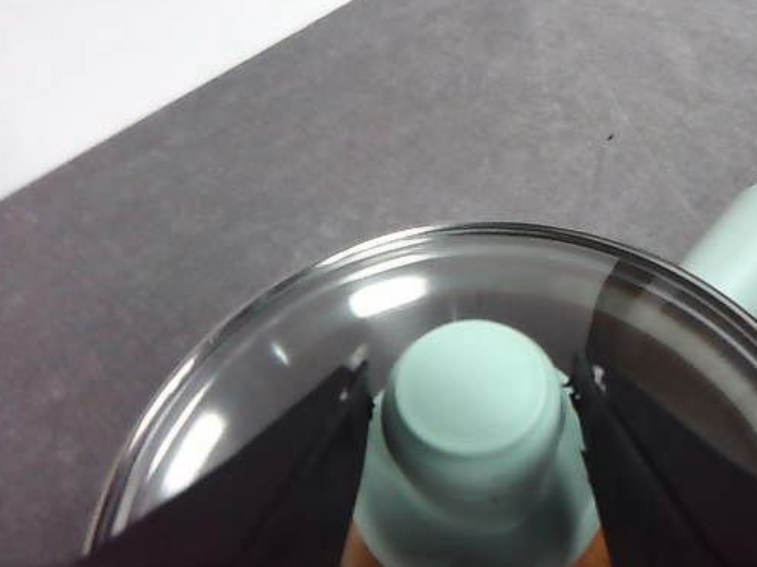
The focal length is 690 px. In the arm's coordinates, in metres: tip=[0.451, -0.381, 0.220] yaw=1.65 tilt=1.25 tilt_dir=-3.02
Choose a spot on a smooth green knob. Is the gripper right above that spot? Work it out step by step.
Smooth green knob: pixel (478, 394)
Going straight down, the gripper lands at: (480, 376)
Error right in the picture ≈ -0.001 m
Error up in the picture ≈ -0.007 m
Picture right, in the arm's axes = (cos(yaw), sin(yaw)) = (cos(1.65), sin(1.65)) = (-0.079, 0.997)
Picture up, in the arm's axes = (-sin(yaw), cos(yaw)) = (-0.997, -0.079)
Move = error right × picture right + error up × picture up = -0.001 × (-0.079, 0.997) + (-0.007) × (-0.997, -0.079) = (0.007, 0.000) m
Goal = tip + move = (0.451, -0.381) + (0.007, 0.000) = (0.458, -0.381) m
Length of the move = √(0.007² + 0.000²) = 0.007 m
Lined up (within 0.02 m)? 0.007 < 0.02, so yes
